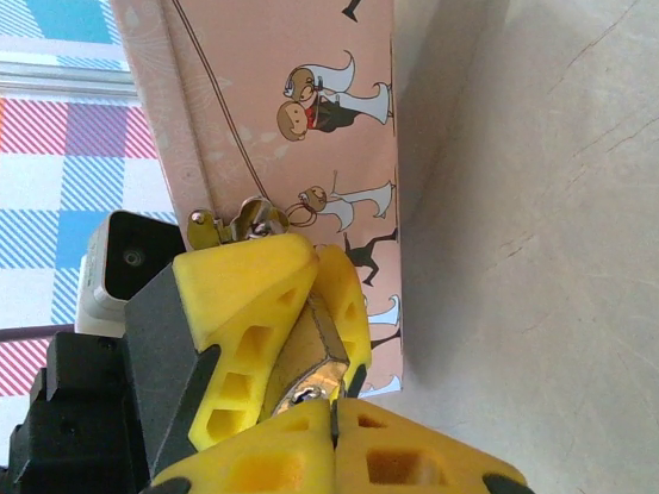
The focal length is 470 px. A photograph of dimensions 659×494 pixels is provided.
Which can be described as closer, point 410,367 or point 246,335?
point 246,335

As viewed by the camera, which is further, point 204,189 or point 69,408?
point 204,189

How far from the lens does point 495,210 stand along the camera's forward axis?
0.587 feet

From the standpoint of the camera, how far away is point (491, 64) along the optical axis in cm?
18.1

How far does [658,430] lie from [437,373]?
11.8 cm

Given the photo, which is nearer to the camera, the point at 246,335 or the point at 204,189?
the point at 246,335

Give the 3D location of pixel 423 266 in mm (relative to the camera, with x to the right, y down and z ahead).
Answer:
(48, 10, 241)

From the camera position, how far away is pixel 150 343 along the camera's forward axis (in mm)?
135

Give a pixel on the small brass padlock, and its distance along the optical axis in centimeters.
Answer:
(317, 325), 12.6 centimeters

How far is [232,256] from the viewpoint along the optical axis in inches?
5.15

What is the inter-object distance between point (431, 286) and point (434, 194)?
4.5 cm

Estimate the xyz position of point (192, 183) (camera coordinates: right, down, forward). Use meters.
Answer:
(-0.047, -0.022, 0.160)

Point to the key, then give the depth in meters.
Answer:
(335,410), 0.084 meters

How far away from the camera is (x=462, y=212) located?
20.2cm

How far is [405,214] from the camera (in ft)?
0.867

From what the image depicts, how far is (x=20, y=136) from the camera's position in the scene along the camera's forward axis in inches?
27.33

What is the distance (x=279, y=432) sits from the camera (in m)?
0.076

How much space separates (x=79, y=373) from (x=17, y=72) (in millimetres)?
733

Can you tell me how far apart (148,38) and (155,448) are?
0.119 m
